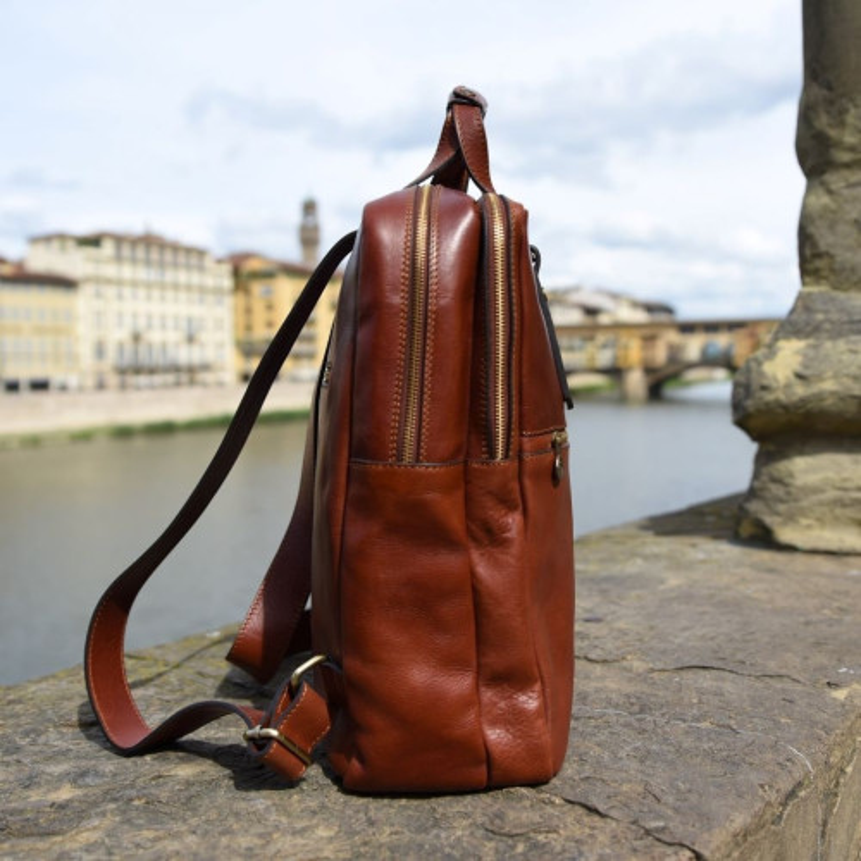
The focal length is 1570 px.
What's the range from the camera to the brown leather backpack seen at column 405, row 512? Tell me briefly.
Answer: I'd say 87.8 cm.
How far away from the viewer does the metal buckle seen at column 276, row 737 sit? Tell me briefly.
Answer: Approximately 88.8 cm.
The shoulder strap seen at column 116, row 605 — depth? Tell me briefly.
Answer: It's roughly 104.2 cm from the lens.
Tell me the distance between the camera and the spot at pixel column 400, row 579. Tell me briefly.
Answer: Looks like 88.1 cm.
If you measured from the camera, would the spot at pixel column 653, row 681 or the spot at pixel column 512, row 567 be closer? Tell me briefly.
Answer: The spot at pixel column 512, row 567 is closer.
